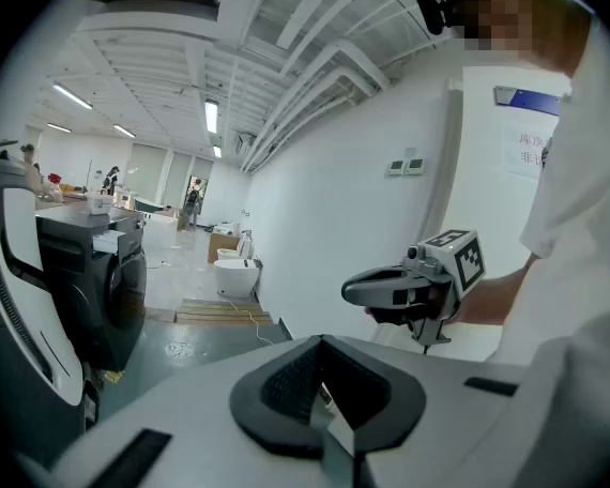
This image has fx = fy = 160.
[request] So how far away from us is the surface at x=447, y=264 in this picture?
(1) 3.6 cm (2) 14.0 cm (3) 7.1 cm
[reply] (2)
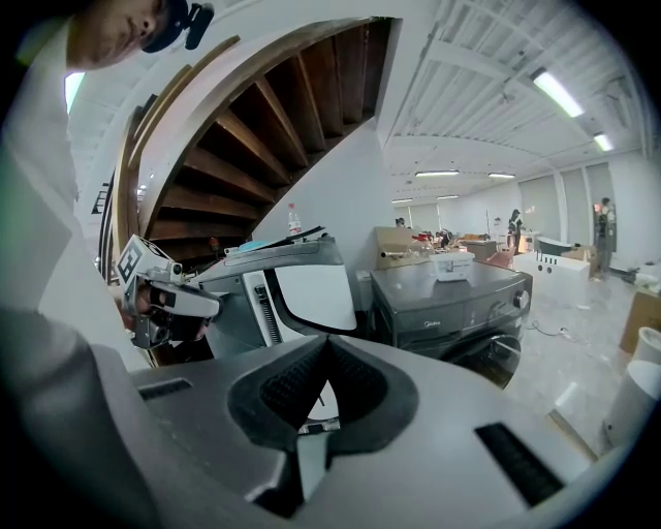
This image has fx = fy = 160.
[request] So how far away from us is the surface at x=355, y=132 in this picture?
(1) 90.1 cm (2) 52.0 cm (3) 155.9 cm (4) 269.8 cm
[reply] (3)
